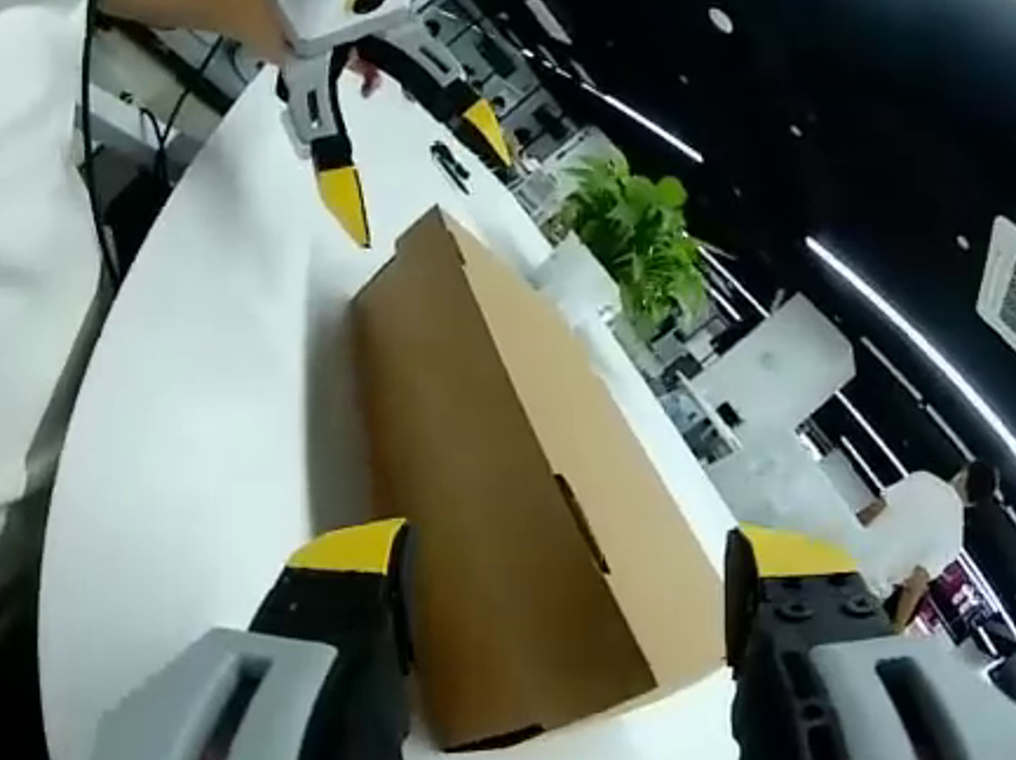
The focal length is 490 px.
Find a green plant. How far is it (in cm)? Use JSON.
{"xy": [625, 216], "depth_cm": 82.0}
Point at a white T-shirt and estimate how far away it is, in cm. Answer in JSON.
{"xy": [918, 528], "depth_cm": 155.1}
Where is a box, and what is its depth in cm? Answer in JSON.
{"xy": [569, 592], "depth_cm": 13.7}
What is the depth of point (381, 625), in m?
0.07
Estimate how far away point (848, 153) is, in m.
2.80
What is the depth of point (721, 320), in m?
5.29
